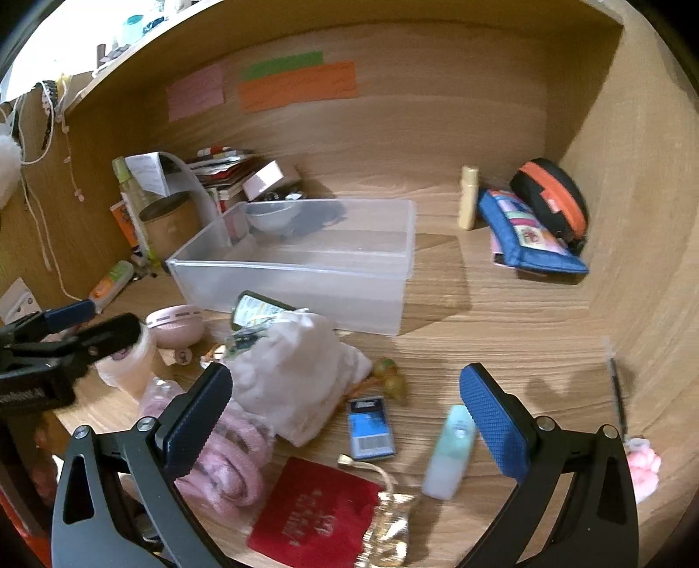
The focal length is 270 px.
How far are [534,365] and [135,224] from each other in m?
0.59

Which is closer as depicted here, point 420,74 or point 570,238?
point 570,238

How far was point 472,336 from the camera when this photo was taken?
0.24m

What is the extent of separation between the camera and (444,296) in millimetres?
284

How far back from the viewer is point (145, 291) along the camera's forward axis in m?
0.35

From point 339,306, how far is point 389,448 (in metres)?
0.13

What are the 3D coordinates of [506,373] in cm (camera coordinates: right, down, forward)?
(14.0, 7.2, 19.8)

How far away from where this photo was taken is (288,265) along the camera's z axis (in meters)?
0.22

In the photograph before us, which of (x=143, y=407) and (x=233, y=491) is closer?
(x=233, y=491)

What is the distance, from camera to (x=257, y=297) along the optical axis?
234mm

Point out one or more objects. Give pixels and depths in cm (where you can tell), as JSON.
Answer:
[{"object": "small blue packet", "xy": [370, 427], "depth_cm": 17.3}, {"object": "clear plastic container", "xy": [306, 267]}]

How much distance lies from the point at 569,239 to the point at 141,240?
2.122 feet

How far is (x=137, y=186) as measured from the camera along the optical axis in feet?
1.07

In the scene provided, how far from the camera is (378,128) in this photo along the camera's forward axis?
14.61 inches

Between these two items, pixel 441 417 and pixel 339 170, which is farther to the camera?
pixel 339 170

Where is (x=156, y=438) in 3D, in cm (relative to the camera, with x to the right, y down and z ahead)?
(-5.5, 4.3, 5.5)

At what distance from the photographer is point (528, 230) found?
0.26 metres

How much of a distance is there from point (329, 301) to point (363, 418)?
0.343 feet
